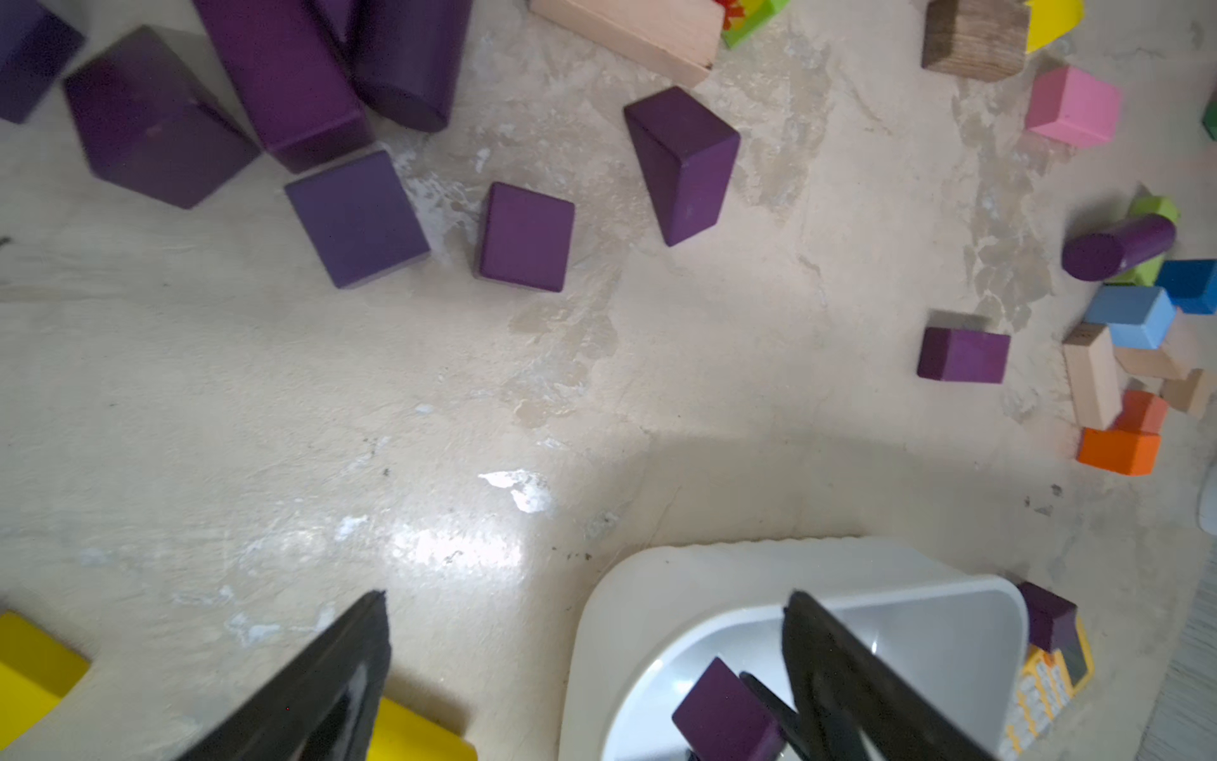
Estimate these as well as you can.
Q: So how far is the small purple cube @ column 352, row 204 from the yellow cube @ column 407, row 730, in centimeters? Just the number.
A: 18.4
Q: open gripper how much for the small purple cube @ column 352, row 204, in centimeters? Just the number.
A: 3.0
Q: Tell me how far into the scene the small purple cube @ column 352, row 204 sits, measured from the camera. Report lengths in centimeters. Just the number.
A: 12.6
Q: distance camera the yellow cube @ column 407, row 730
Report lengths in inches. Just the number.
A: 6.6
